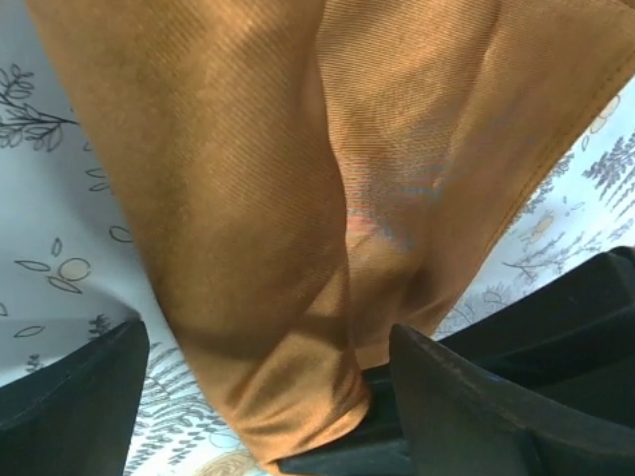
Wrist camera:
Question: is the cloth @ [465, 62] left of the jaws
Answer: No.

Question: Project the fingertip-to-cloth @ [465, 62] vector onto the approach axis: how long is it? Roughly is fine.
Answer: 52 mm.

